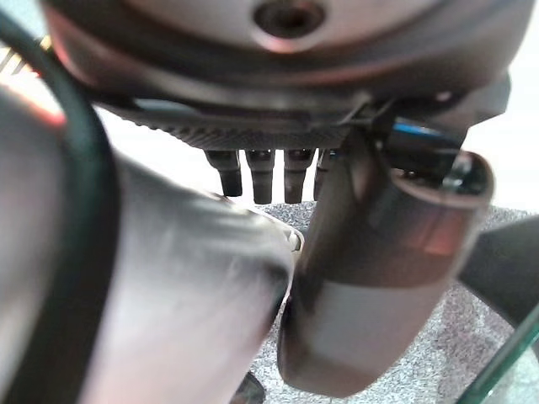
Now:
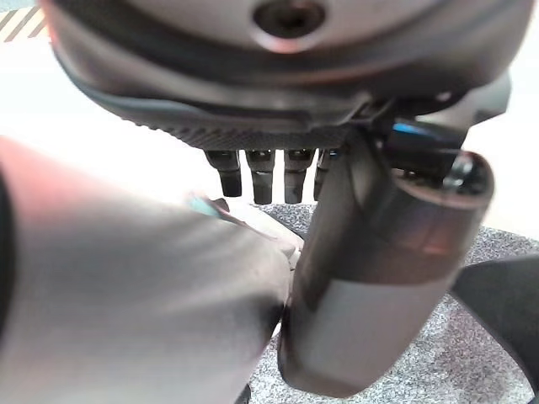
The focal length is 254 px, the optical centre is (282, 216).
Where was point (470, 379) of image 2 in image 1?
[474, 351]
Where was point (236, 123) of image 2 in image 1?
on the gripper
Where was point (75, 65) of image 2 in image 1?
on the gripper
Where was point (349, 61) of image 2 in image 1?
on the gripper
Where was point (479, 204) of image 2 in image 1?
on the gripper
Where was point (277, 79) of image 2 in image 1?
on the gripper
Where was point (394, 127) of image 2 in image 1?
on the gripper
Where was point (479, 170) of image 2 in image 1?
on the gripper
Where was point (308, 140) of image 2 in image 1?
on the gripper
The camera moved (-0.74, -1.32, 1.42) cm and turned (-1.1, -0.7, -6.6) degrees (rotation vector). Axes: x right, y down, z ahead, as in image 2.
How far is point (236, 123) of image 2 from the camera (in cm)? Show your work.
In image 1: it moves with the camera, so can't triangulate
Estimated depth ≈ 6.0 cm
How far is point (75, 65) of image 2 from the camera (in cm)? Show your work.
In image 1: it moves with the camera, so can't triangulate
Estimated depth ≈ 5.0 cm
